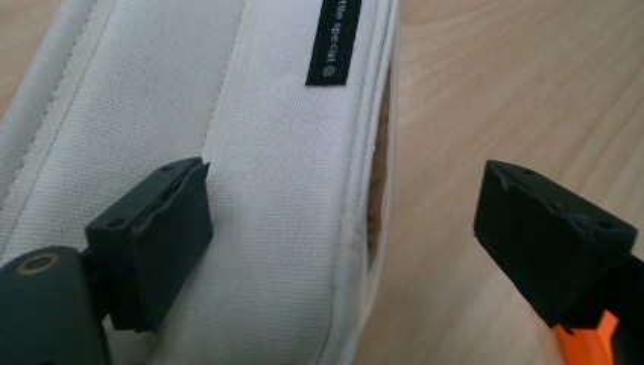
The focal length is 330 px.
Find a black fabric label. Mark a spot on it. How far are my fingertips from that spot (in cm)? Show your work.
Where the fingertips would meet: pixel (351, 188), depth ≈ 11.2 cm
Black fabric label: pixel (330, 64), depth ≈ 11.9 cm
Forward = object depth - fingertip depth = 11.9 - 11.2 = 0.7 cm
Right of the fingertips ≈ -0.7 cm
Down from the fingertips ≈ -4.4 cm
Straight-line distance = √(forward² + right² + down²) = √(0.7² + (-0.7)² + (-4.4)²) = 4.5 cm
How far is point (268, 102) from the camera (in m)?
0.117
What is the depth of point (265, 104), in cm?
11.8
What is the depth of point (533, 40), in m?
0.172
